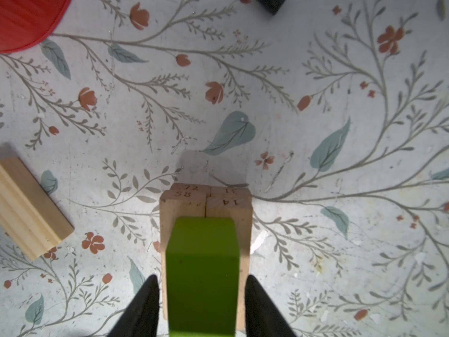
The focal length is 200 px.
The gripper is, relative to the grooved pale block @ x=21, y=208 in this image, on the right.
The vertical direction in the picture that takes the grooved pale block @ x=21, y=208 to the lime green block @ x=202, y=260 is down.
To reach the grooved pale block @ x=21, y=208, the lime green block @ x=202, y=260 would have to move horizontally in the image, toward the left.
